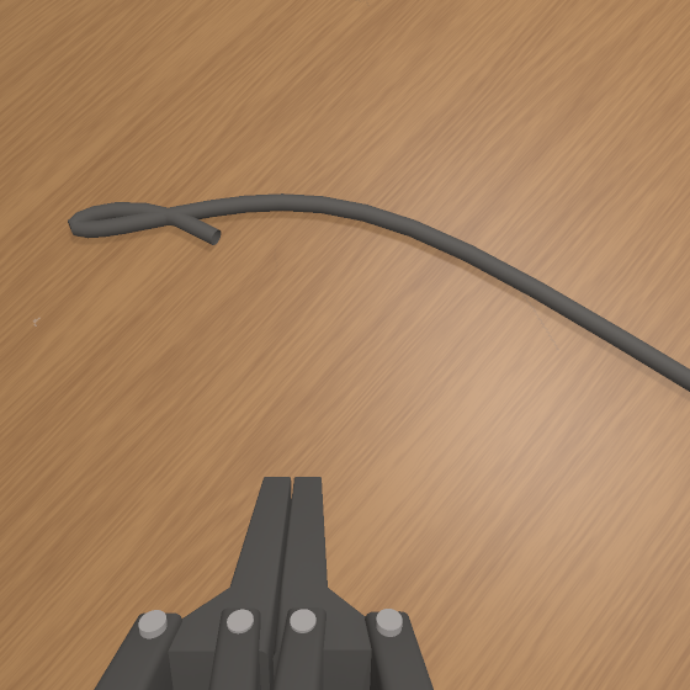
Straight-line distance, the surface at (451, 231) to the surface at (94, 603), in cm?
~18.0 centimeters
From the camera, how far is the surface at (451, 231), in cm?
~19.7 centimeters
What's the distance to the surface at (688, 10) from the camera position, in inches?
~8.6 inches
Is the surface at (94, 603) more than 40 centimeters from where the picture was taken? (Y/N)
N
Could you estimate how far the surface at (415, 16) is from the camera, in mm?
~223 millimeters
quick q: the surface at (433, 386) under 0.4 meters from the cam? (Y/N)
Y
